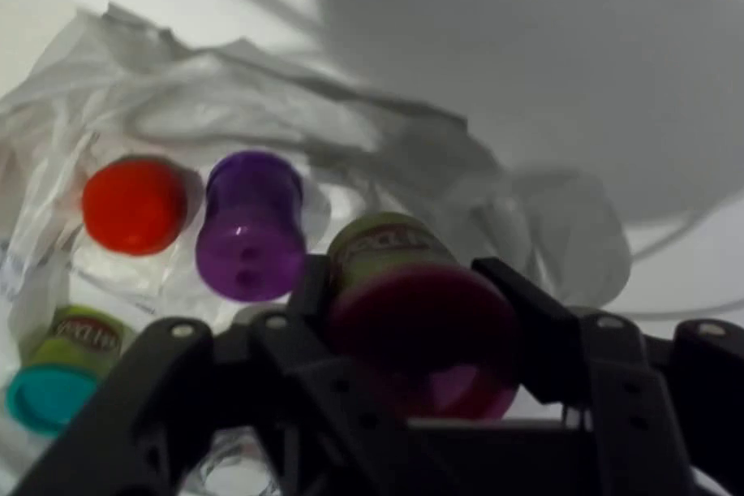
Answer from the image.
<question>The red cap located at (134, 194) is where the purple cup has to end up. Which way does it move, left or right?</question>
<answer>Left.</answer>
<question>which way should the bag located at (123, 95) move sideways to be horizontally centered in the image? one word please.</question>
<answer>Right.</answer>
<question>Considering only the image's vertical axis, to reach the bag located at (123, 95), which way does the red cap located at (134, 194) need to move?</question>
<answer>Up.</answer>
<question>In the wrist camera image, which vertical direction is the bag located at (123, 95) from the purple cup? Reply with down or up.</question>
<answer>Up.</answer>
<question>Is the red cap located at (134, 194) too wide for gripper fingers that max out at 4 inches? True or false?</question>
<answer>False.</answer>
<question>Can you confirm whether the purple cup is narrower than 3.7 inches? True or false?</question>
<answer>True.</answer>
